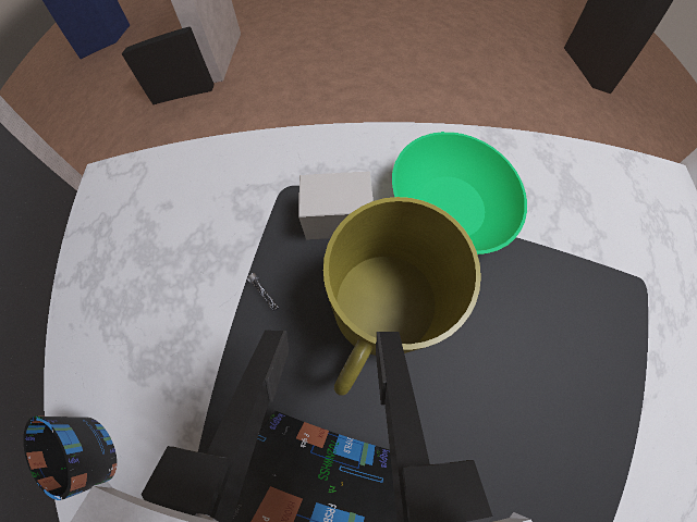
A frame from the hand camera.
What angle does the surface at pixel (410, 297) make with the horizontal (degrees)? 0°
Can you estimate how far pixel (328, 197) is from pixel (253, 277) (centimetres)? 9.7 centimetres
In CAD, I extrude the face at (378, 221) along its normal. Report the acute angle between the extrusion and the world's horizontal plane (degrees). 0°
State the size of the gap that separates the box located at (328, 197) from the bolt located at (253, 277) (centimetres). 5.6 centimetres
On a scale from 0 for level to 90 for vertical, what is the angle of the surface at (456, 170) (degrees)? 40°
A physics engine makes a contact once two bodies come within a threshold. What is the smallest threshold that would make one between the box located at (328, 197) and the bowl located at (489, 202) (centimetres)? 1.8 centimetres
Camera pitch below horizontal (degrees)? 71°
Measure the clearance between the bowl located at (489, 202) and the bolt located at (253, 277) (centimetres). 13.1 centimetres
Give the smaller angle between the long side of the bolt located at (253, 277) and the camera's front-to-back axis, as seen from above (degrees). 38°
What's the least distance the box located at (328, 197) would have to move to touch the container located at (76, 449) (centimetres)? 29.2 centimetres
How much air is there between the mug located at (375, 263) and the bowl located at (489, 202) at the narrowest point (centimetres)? 0.8 centimetres
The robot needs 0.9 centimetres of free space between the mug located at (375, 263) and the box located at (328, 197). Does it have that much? Yes
